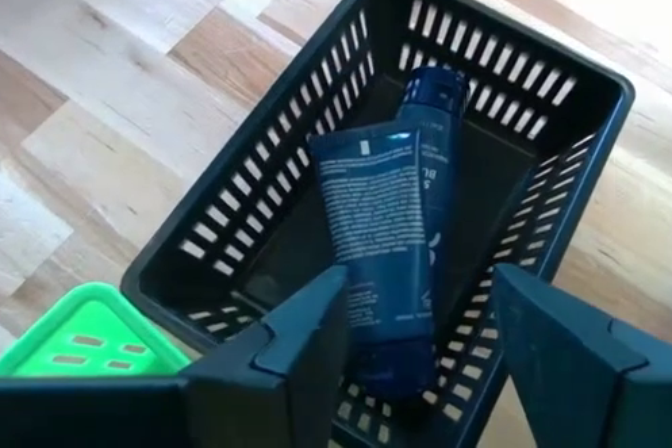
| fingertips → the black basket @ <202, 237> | 8.2 centimeters |
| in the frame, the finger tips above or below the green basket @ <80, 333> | Above |
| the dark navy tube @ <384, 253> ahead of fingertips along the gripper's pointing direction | 4.6 centimeters |
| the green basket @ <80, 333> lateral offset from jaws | 10.1 centimeters to the left |
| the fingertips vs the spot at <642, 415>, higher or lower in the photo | Higher |
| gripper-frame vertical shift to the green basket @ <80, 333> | 2.6 centimeters down |
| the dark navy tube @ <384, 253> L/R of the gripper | Left |
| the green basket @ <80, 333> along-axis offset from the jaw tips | 1.0 centimeters |
